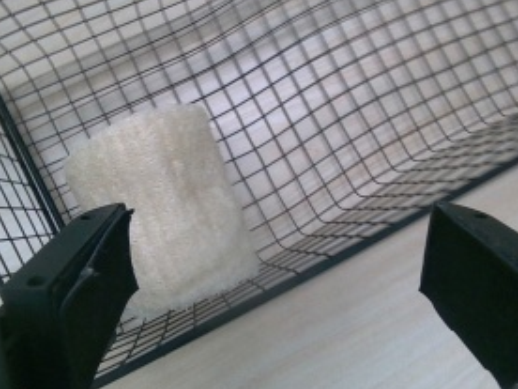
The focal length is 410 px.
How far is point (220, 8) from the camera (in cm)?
22.8
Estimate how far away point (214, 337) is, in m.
0.216
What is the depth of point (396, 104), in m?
0.237
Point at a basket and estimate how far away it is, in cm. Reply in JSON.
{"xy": [383, 85], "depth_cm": 23.7}
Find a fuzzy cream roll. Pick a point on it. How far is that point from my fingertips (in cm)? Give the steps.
Where the fingertips would meet: pixel (273, 228), depth: about 11.4 cm
Fuzzy cream roll: pixel (149, 166), depth: about 15.3 cm
Ahead = object depth - fingertip depth = 15.3 - 11.4 = 3.9 cm
Right of the fingertips: about -4.3 cm
Down from the fingertips: about -2.1 cm
Total distance = sqrt(ahead^2 + right^2 + down^2) = sqrt(3.9^2 + (-4.3)^2 + (-2.1)^2) = 6.2 cm
